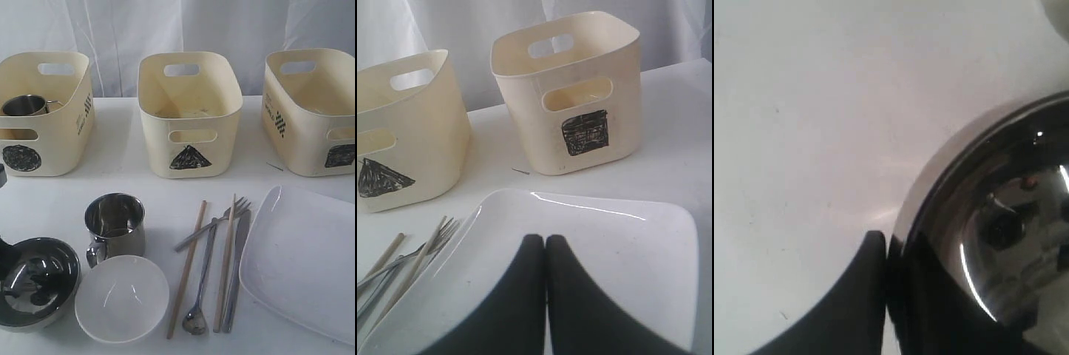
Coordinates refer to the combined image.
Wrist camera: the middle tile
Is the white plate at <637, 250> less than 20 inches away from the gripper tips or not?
Yes.
